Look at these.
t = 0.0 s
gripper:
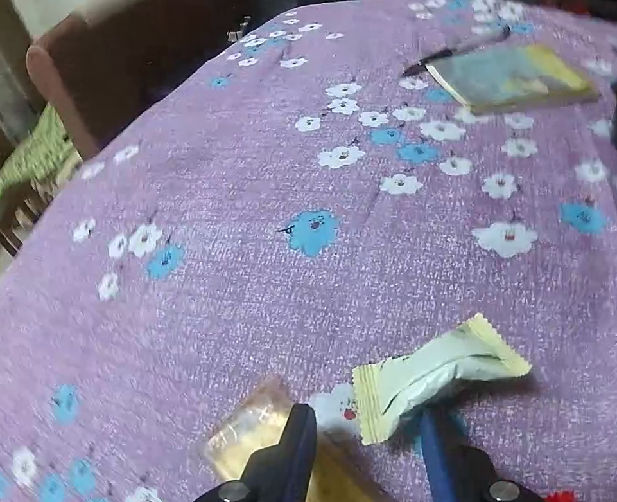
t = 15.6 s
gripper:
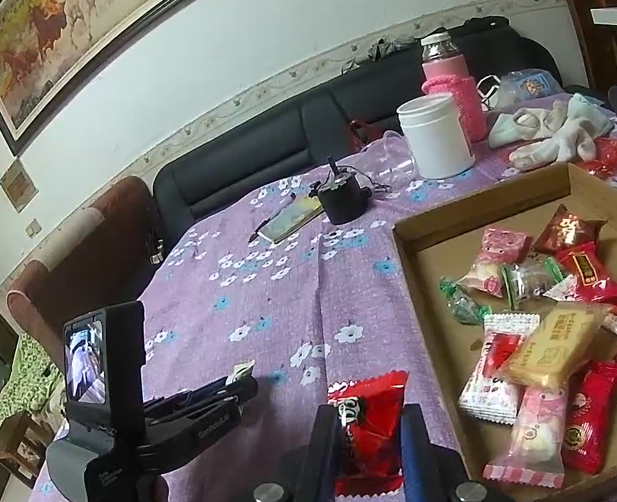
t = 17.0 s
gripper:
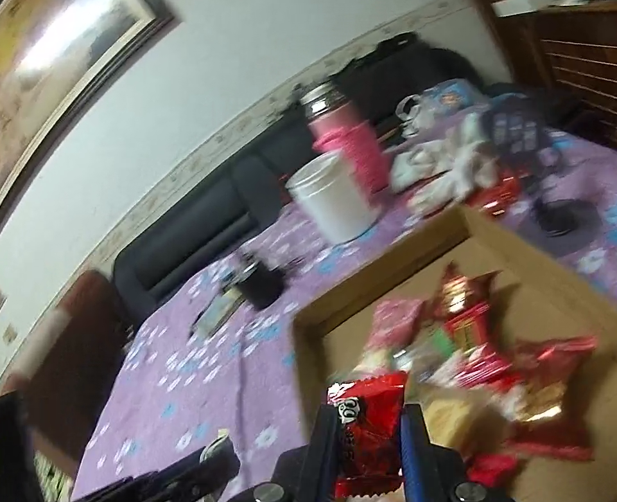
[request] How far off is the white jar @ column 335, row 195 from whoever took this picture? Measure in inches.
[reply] 19.9 in
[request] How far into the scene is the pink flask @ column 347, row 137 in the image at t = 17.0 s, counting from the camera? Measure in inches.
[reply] 22.4 in
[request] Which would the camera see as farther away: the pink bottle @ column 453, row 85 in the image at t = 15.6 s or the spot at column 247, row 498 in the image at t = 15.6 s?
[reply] the pink bottle @ column 453, row 85 in the image at t = 15.6 s
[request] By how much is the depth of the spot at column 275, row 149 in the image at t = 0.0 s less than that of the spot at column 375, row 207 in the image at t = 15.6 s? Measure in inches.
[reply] 11.2 in
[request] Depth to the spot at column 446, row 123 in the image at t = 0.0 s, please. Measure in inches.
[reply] 8.8 in
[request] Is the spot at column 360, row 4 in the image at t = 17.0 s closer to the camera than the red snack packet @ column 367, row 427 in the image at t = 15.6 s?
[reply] no
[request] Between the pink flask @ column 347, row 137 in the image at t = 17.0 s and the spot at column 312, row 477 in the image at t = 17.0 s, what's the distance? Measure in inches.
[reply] 21.2 in
